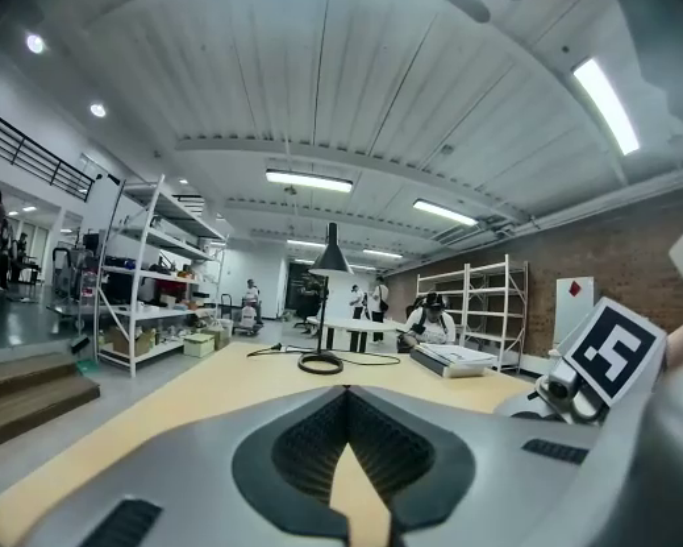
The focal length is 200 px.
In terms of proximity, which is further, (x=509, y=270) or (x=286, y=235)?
(x=286, y=235)

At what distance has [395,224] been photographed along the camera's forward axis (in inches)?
181.62

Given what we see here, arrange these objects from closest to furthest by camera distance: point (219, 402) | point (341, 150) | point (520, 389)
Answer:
point (219, 402) → point (520, 389) → point (341, 150)

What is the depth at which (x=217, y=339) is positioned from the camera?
2770 mm

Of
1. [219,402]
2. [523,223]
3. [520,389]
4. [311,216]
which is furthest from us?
[311,216]

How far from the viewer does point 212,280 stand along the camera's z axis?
3111mm

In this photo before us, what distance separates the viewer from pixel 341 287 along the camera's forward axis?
18.820 ft

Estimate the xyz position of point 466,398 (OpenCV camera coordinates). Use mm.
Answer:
(330, 327, 413)

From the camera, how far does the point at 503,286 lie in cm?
338.4

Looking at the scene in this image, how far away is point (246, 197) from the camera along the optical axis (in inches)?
156.05

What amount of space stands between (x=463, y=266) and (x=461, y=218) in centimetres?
198.6

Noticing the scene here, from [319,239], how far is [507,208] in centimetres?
421.0

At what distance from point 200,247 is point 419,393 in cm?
417.0

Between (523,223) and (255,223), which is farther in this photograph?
(255,223)

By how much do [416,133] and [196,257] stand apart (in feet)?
12.251

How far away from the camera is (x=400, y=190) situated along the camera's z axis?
323.4 centimetres

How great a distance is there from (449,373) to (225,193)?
15.492 feet

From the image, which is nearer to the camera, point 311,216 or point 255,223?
point 311,216

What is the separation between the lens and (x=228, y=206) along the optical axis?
4060mm

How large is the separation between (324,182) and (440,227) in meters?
3.101

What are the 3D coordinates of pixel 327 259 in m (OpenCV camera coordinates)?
(-0.044, -0.044, 0.602)

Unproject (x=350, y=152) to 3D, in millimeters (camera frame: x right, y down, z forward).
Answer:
(118, -1641, 2482)

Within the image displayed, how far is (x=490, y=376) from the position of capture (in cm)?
56.0
